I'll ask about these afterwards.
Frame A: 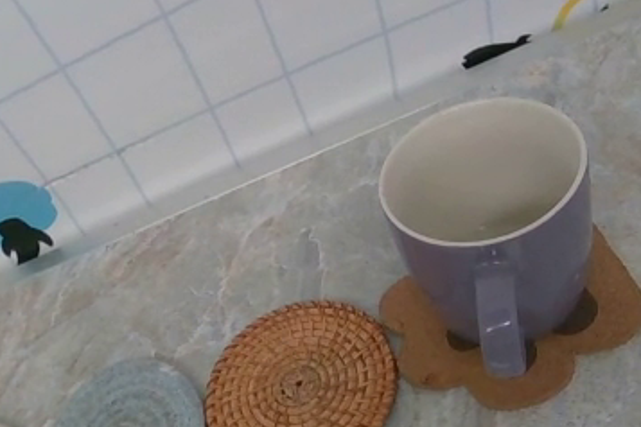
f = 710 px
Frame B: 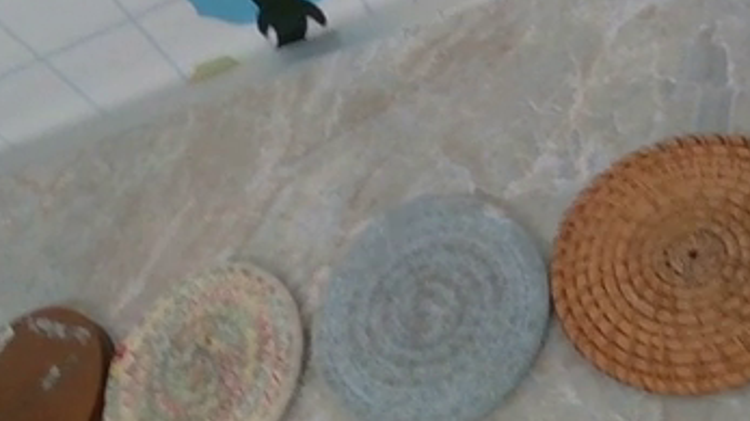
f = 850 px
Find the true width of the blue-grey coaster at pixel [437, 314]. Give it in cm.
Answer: 10.2 centimeters
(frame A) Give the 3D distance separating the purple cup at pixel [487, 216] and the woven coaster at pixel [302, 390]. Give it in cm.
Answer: 13.3 centimeters
